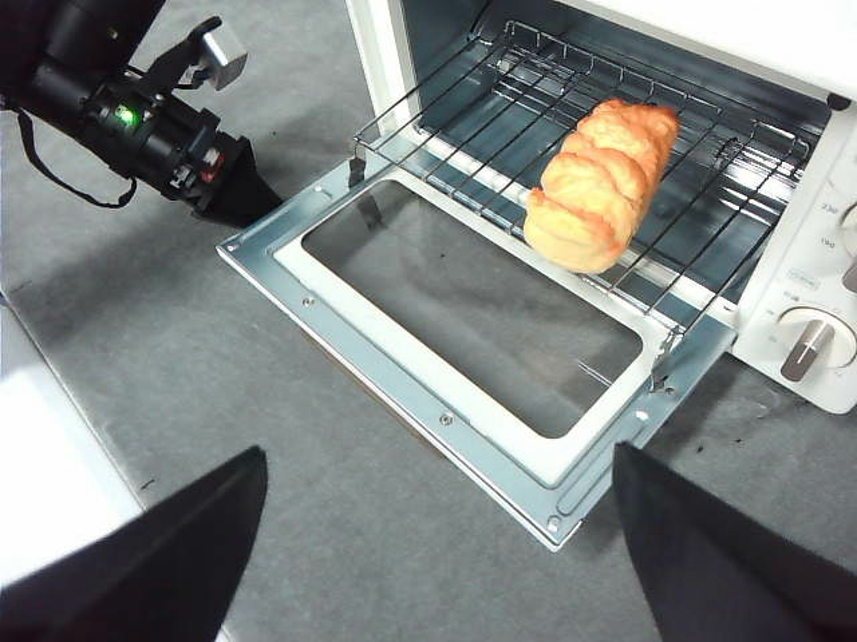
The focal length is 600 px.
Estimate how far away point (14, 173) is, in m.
0.553
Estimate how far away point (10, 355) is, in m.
0.439
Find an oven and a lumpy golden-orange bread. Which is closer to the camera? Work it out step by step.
Oven: pixel (522, 364), depth: about 39.0 cm
Lumpy golden-orange bread: pixel (587, 210), depth: about 29.4 cm
Comparison: 29.4 < 39.0
Closer to the camera: lumpy golden-orange bread
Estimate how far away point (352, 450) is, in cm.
37.1
